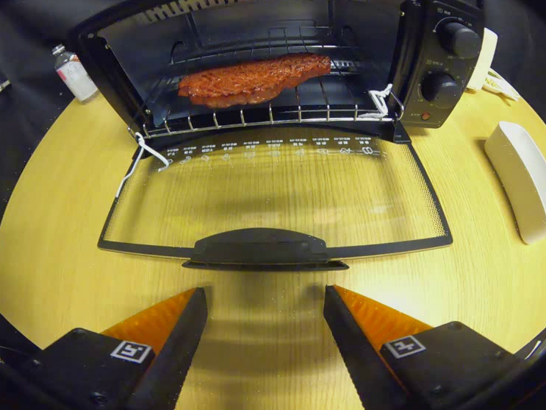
the black handle at pixel 264,250 length: 0.109 m
the wooden table at pixel 62,245 camera distance: 0.239 m
